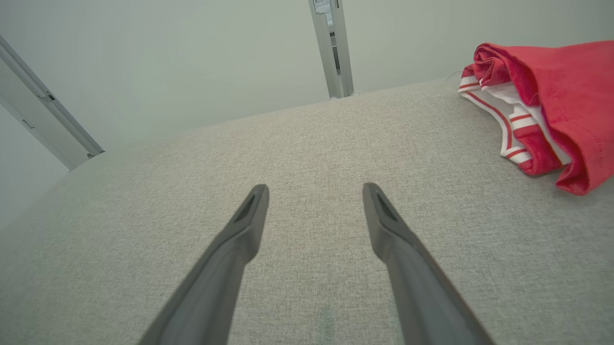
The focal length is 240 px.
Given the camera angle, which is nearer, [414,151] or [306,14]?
[414,151]

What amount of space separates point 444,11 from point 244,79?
0.576 metres

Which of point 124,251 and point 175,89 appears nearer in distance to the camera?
point 124,251

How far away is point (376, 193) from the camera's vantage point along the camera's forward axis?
0.322ft

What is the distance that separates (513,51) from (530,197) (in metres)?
0.148

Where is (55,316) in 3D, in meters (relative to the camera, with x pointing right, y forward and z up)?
(-0.253, 0.223, -0.149)

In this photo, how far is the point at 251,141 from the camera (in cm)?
36.5

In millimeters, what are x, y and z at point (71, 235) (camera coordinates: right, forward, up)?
(-321, 311, -88)

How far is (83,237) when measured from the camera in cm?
29.7

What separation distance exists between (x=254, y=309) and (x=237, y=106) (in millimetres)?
733

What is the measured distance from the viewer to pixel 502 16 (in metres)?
0.559

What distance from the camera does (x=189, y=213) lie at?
0.271 meters

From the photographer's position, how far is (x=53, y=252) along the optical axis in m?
0.295

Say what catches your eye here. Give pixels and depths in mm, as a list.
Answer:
- garment (551, 100): 186 mm

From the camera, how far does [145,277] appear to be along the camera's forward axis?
0.224 m

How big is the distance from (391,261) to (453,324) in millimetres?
24

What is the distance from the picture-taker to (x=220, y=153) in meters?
0.362

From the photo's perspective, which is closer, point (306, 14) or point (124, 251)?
point (124, 251)
